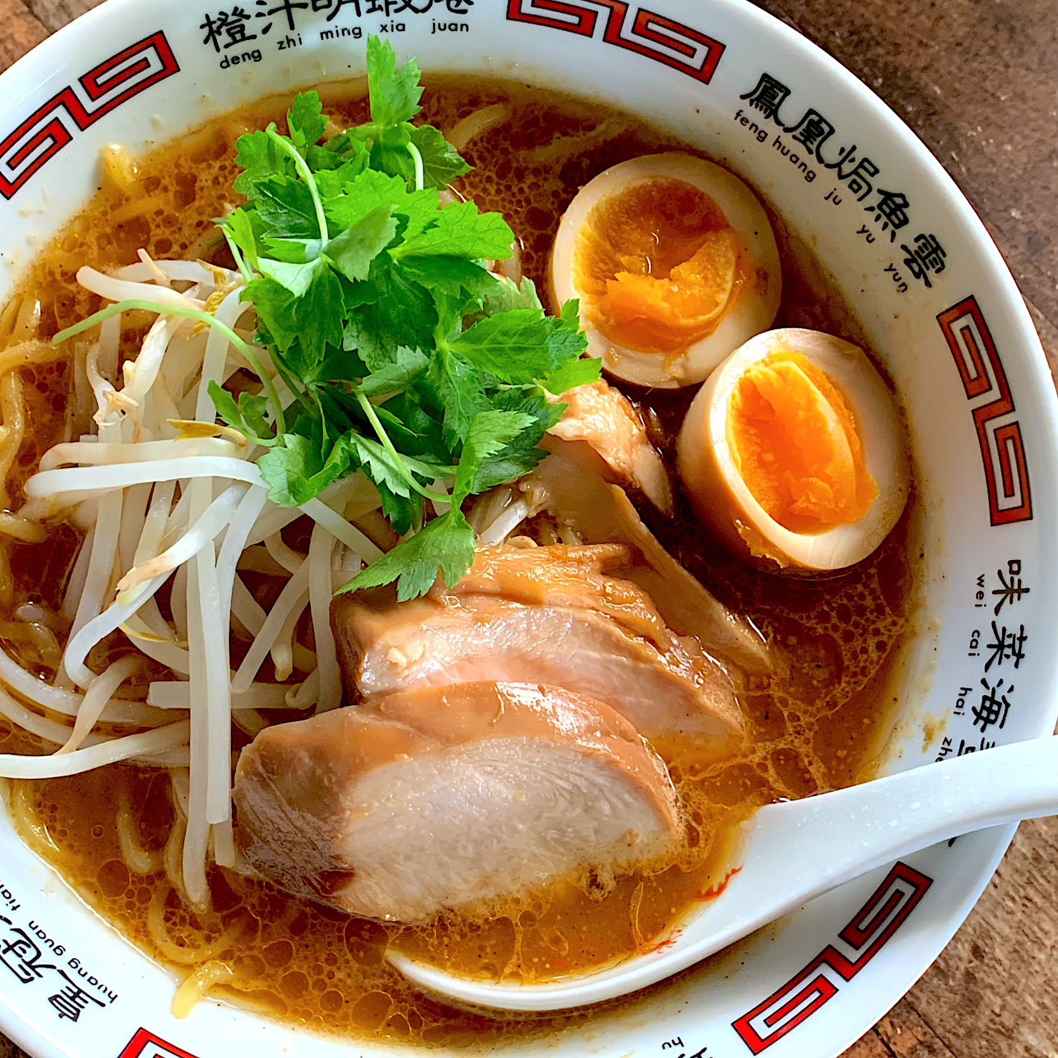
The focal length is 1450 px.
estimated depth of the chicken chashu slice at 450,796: 25.7 centimetres
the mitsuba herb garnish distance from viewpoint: 24.5 centimetres
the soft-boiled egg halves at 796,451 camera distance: 27.5 centimetres
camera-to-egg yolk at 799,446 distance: 27.4 centimetres
